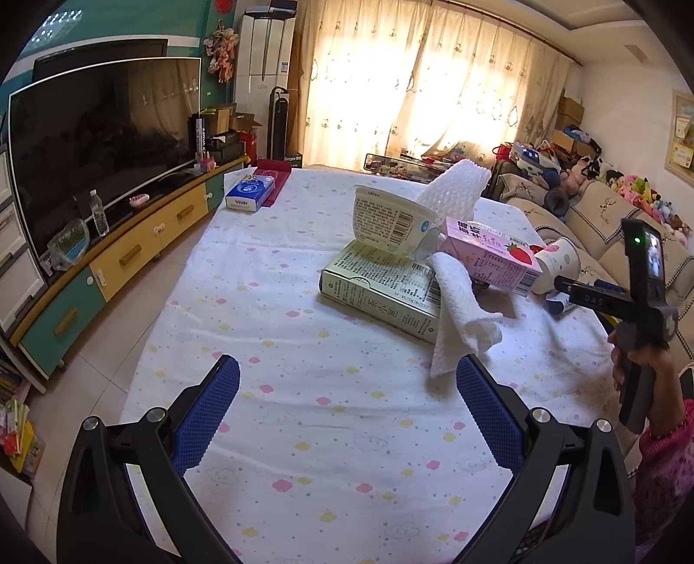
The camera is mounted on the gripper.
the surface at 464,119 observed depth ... 7 feet.
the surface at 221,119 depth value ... 5 feet.
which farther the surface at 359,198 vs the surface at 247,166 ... The surface at 247,166.
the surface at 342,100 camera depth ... 8 feet.
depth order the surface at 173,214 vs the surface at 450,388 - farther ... The surface at 173,214.
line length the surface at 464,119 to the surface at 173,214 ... 9 feet.
